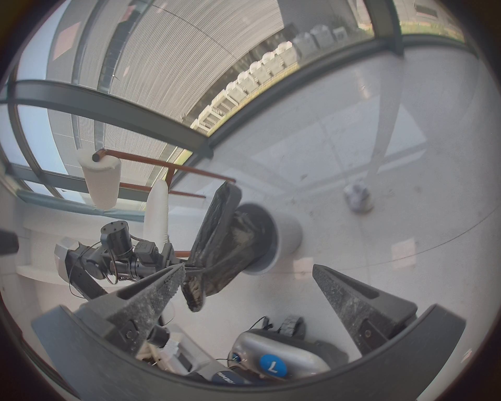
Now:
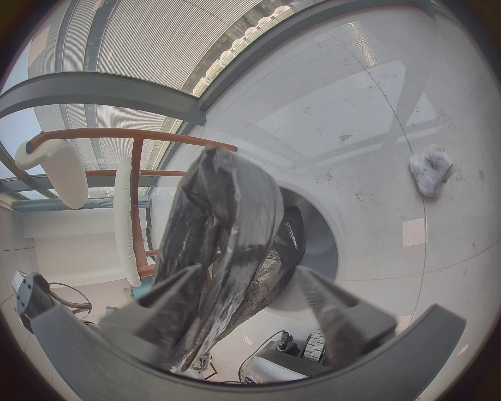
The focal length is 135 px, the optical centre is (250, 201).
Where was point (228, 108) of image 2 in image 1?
[230, 150]
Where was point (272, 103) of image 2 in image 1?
[260, 151]
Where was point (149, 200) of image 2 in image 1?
hidden
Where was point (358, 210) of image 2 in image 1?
[308, 222]
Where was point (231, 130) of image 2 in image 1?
[231, 167]
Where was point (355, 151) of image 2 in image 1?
[306, 186]
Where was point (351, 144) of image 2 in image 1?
[304, 181]
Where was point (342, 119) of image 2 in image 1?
[301, 165]
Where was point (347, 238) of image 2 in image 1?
[302, 240]
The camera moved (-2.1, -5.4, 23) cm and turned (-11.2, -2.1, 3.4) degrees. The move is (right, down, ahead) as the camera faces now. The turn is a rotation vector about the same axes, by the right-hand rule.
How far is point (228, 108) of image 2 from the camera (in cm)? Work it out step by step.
Match in image 1: (230, 150)
Lens distortion: too large to triangulate
Depth ≈ 60.7 cm
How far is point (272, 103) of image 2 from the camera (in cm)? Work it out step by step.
Match in image 1: (260, 151)
Lens distortion: too large to triangulate
Depth ≈ 43.7 cm
